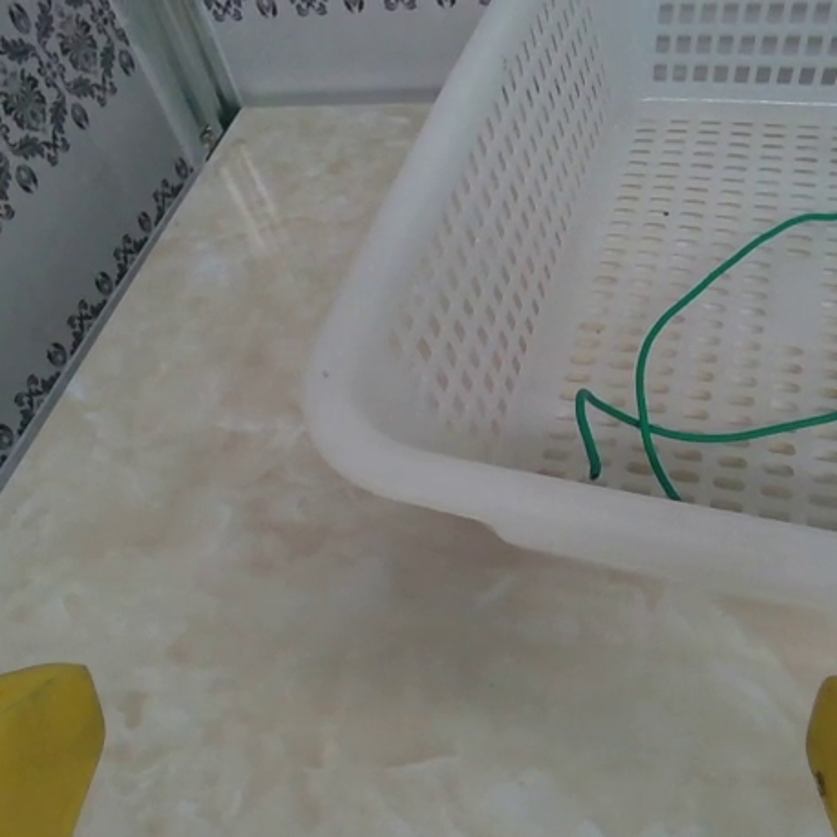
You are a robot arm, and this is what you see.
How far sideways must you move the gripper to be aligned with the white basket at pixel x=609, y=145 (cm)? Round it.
8 cm right

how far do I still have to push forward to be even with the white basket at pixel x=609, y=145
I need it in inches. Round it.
approximately 13 in

